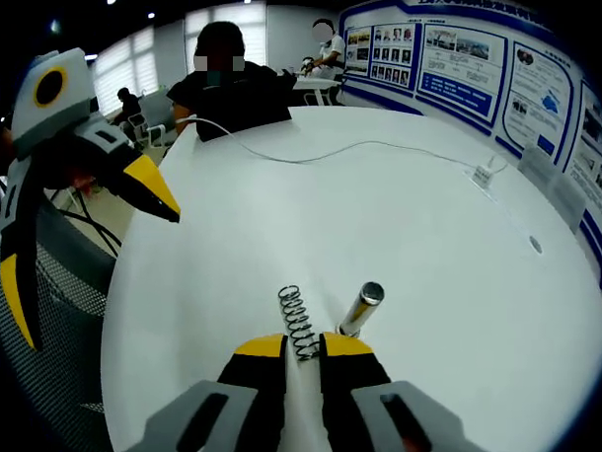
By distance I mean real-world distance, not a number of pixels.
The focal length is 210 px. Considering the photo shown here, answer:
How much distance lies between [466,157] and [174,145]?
72.9cm

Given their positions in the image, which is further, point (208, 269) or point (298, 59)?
point (298, 59)

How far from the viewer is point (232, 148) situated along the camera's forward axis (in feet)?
1.125

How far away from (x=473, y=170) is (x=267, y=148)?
44.6cm

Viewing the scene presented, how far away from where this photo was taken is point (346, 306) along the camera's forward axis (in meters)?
0.139

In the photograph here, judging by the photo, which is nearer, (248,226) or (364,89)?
(248,226)

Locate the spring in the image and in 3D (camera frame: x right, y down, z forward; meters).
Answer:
(296, 321), at (-0.003, 0.065, 0.131)

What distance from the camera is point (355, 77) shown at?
314.4 cm

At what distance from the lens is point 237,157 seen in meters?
0.313

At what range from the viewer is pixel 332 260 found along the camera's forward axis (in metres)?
0.170

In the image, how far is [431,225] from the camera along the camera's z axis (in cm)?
20.3

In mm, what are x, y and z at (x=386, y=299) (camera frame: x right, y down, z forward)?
(65, 56, 142)

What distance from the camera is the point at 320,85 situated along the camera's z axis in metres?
1.673

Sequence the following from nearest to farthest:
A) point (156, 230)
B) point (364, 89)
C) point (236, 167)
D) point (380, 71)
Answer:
1. point (156, 230)
2. point (236, 167)
3. point (380, 71)
4. point (364, 89)

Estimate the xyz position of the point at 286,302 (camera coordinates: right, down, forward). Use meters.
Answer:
(-0.010, 0.054, 0.141)

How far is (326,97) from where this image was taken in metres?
2.018

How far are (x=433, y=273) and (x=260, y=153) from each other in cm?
29.7

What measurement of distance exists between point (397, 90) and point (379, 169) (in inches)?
120.33
